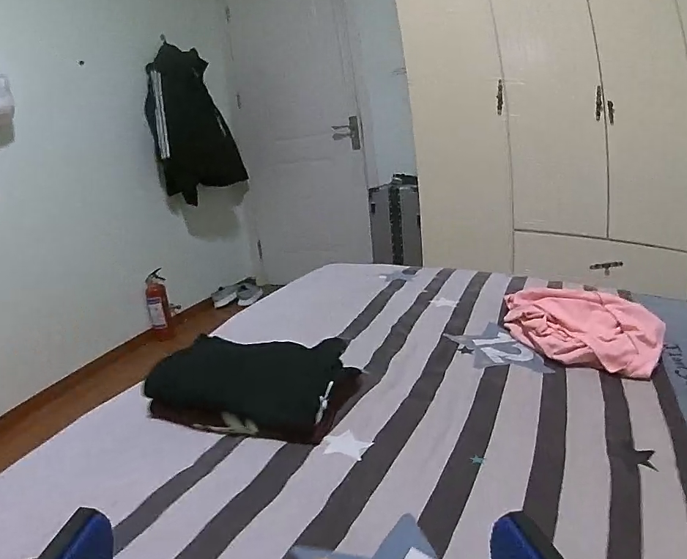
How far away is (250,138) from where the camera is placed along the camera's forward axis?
2.775m

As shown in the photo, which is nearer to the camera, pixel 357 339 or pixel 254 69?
pixel 357 339

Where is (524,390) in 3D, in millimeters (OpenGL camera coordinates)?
(279, -156, -637)

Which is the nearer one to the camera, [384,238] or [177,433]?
[177,433]

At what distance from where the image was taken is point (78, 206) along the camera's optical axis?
6.056ft

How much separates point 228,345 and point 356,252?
1984mm

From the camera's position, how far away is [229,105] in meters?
2.727

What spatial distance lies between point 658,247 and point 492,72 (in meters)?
0.936

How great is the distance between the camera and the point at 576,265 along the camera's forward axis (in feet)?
5.533

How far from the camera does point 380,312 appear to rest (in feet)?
3.264

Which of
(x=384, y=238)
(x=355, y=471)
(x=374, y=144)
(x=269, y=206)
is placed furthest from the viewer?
(x=269, y=206)

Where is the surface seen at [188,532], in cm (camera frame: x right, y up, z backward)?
(-16.0, -25.7, -39.6)

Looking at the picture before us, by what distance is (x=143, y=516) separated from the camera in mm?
420

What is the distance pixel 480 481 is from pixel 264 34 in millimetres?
2812

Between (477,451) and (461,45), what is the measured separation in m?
1.665

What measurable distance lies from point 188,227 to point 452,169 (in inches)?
60.08

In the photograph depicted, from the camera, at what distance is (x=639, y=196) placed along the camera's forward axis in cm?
150.2

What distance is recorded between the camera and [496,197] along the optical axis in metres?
1.760

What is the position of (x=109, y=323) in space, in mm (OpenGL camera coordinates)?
(-1146, -175, -2017)

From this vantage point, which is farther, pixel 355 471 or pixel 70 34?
pixel 70 34

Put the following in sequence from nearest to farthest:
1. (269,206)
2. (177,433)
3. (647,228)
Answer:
1. (177,433)
2. (647,228)
3. (269,206)

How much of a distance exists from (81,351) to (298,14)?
2245 millimetres

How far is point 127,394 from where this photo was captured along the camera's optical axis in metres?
0.721
